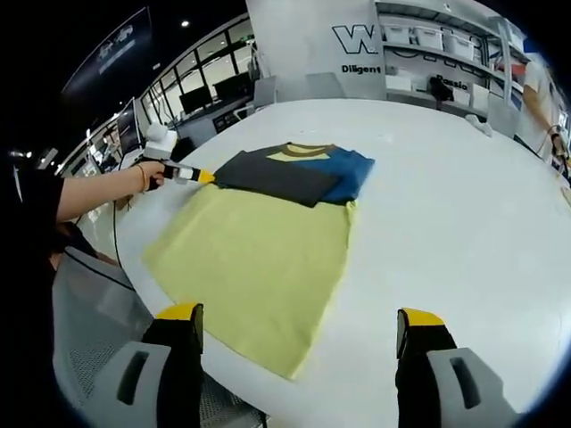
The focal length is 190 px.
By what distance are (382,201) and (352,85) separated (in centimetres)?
254.3

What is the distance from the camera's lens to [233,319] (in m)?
0.189

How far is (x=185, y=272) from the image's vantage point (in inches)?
9.72

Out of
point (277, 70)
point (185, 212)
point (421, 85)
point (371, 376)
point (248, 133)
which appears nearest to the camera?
point (371, 376)

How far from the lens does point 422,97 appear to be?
49.57 inches

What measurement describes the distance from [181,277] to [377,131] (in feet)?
1.936

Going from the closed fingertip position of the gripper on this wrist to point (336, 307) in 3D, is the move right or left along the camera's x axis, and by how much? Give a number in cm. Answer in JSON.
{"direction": "right", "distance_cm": 3.1}

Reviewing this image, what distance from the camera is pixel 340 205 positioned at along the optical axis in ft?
0.923

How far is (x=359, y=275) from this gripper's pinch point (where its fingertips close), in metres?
0.094

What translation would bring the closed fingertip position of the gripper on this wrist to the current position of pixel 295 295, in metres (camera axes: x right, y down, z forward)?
(-0.012, 0.024, 0.071)

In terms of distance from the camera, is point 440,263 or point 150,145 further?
point 150,145

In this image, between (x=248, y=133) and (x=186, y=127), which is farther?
(x=186, y=127)

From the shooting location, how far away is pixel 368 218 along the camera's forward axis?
0.836 ft

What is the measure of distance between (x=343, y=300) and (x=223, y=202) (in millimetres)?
279

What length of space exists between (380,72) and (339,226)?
2.599m

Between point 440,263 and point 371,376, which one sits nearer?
point 371,376

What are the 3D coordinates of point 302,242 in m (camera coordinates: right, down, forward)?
(0.008, 0.024, 0.248)

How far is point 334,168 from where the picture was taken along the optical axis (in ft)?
1.143

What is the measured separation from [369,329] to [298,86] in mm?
2759

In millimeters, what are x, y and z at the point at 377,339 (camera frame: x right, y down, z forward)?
(80, 113, 147)

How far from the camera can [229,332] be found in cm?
17.8

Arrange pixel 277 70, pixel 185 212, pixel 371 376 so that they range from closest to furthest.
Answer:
1. pixel 371 376
2. pixel 185 212
3. pixel 277 70

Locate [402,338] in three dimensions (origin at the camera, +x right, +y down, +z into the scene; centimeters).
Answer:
(5.4, 5.9, 7.2)

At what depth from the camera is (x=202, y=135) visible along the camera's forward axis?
1967 mm

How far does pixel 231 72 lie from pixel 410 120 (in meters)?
3.779

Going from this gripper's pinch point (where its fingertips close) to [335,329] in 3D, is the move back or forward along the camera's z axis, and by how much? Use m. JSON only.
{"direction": "forward", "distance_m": 0.037}

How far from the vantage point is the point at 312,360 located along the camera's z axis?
5.75 inches
